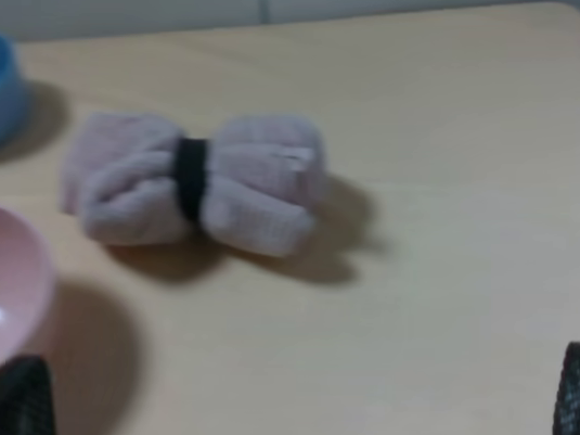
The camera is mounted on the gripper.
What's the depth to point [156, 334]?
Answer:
About 43.8 centimeters.
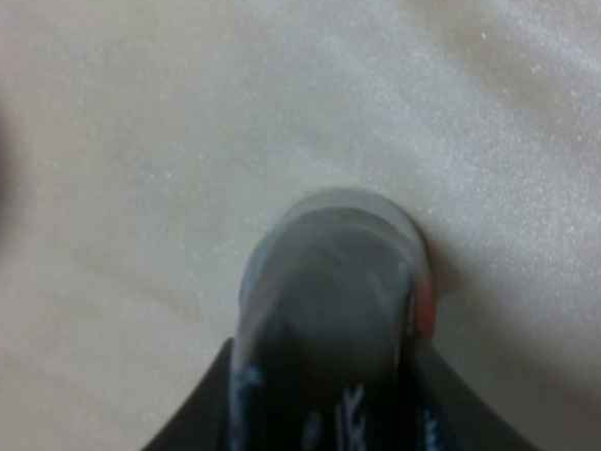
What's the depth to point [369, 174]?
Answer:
About 16.7 centimeters.
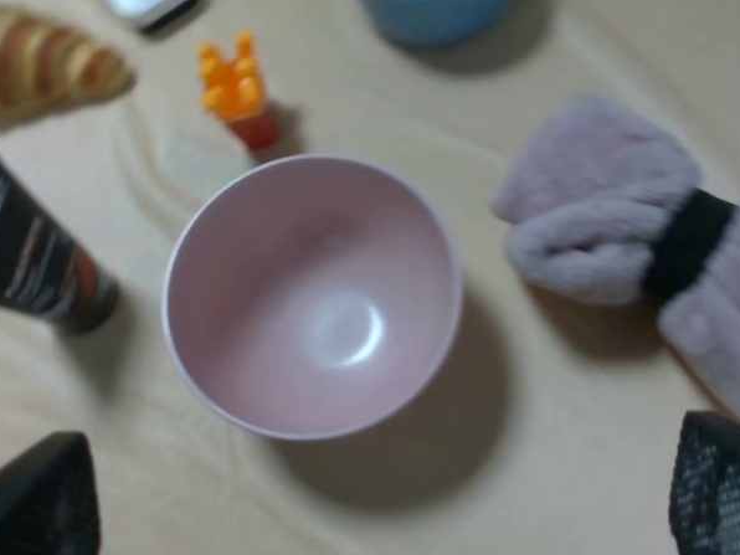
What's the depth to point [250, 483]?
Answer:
About 40.9 centimeters.
